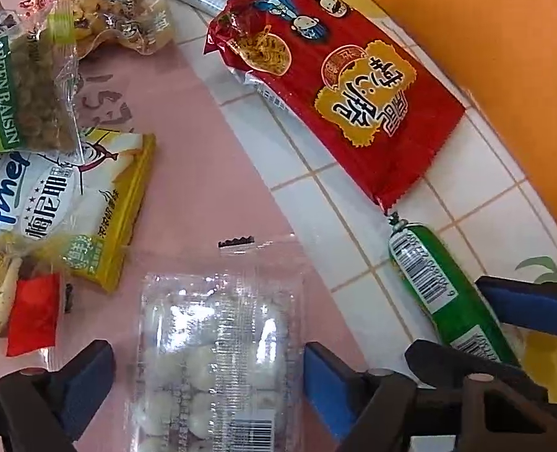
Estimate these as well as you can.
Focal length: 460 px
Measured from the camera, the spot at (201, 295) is 0.160 m away.
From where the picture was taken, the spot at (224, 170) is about 0.194 m away.
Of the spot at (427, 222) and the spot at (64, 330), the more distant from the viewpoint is the spot at (427, 222).
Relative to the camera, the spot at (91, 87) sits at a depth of 0.203 m.
